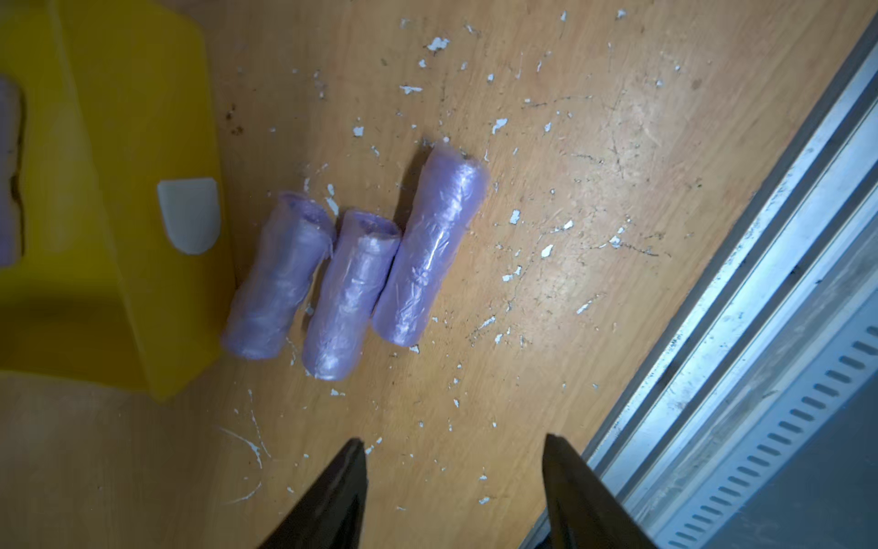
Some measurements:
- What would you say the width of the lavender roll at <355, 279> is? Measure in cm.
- 3.3 cm
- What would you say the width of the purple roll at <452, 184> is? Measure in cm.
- 3.0 cm
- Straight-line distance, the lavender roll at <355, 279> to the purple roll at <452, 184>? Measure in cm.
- 7.4 cm
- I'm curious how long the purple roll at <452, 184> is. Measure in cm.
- 10.4 cm
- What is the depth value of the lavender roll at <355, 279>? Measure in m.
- 0.174 m
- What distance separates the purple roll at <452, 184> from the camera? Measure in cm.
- 15.1 cm
